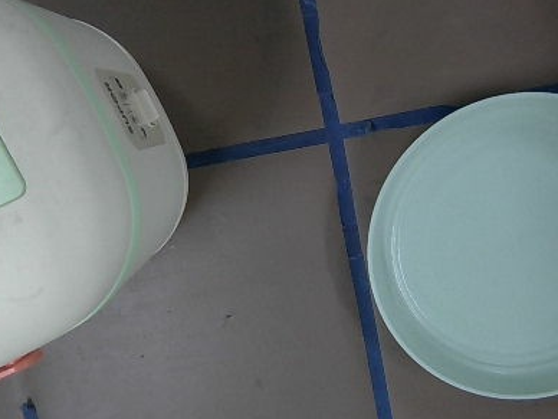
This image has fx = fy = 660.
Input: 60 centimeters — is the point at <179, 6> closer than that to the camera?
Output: Yes.
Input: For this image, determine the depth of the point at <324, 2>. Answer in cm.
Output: 42.3 centimeters.
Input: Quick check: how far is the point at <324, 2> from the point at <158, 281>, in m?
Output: 0.218 meters.
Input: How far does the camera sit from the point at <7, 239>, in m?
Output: 0.273 meters.
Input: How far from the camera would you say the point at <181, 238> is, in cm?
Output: 45.9 centimeters.
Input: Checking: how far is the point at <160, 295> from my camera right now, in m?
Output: 0.468 meters.
